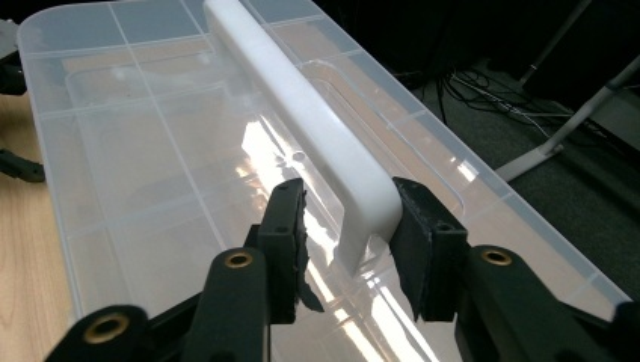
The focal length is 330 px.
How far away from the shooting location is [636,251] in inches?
49.72

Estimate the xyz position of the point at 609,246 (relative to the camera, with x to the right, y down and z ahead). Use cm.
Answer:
(111.8, 25.3, 125.7)

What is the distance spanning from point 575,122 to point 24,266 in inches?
66.79

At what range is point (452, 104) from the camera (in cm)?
163.5

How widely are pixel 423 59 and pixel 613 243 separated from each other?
107.5cm

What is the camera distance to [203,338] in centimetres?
5.0

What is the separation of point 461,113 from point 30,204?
5.438ft

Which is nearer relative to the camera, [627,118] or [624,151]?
[627,118]

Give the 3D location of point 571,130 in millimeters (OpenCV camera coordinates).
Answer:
(1050, -211, 1356)

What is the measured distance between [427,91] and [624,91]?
74.8 centimetres

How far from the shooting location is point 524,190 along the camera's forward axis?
53.70 inches

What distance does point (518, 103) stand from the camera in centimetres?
173.8

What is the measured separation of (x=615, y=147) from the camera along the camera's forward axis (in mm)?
1622

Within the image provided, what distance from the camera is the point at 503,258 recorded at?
0.069 meters

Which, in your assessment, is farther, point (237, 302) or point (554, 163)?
point (554, 163)

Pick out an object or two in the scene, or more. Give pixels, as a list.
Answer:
- white handle (317, 142)

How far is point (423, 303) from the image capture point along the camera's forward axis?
0.255 ft

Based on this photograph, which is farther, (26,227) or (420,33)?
(420,33)
